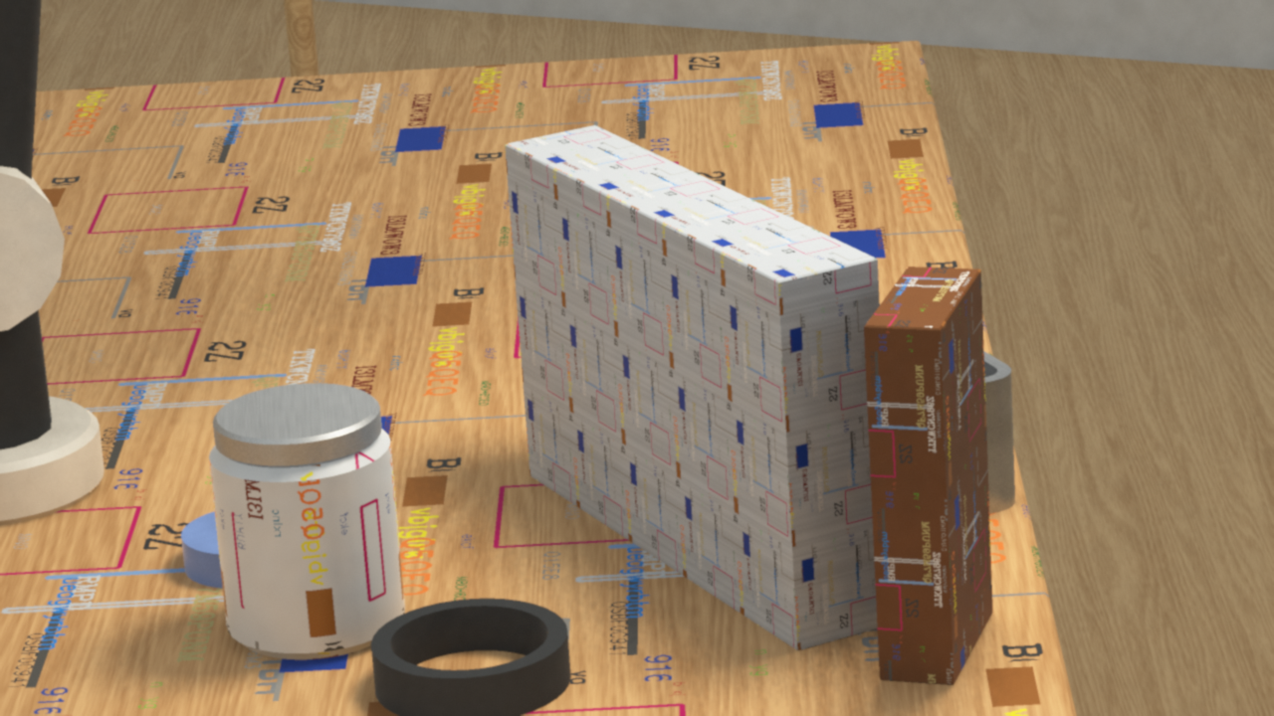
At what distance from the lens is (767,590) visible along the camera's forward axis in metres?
1.936

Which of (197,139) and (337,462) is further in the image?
(197,139)

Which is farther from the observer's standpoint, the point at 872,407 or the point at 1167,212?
the point at 1167,212

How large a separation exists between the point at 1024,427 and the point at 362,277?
1912mm

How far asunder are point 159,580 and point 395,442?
0.705ft

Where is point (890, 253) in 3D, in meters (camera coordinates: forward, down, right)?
(2.491, -0.066, 0.159)

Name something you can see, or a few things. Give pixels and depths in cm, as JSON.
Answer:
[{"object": "box", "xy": [698, 378], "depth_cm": 195.4}]

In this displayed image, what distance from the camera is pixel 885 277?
244.5 cm

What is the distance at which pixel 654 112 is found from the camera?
282.2cm

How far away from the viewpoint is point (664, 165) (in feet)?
6.708

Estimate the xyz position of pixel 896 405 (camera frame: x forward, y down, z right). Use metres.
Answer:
(1.832, 0.022, 0.120)

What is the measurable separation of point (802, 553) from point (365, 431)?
8.68 inches

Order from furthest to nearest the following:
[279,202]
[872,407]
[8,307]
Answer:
[279,202]
[8,307]
[872,407]

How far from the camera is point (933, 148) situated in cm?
269.7

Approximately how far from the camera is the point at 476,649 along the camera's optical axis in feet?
6.385

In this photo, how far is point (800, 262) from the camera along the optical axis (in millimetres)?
1882

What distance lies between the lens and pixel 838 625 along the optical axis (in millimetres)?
1928

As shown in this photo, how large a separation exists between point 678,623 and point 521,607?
0.273 ft
